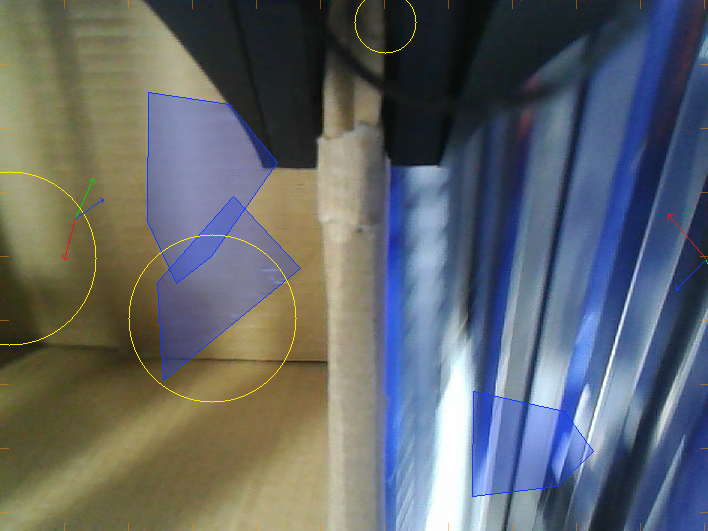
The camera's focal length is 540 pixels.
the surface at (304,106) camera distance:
8 cm.
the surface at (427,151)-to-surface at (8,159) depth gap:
21 cm.
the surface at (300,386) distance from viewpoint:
31 cm.
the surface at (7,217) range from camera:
32 cm.
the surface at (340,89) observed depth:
9 cm.
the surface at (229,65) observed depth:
7 cm.
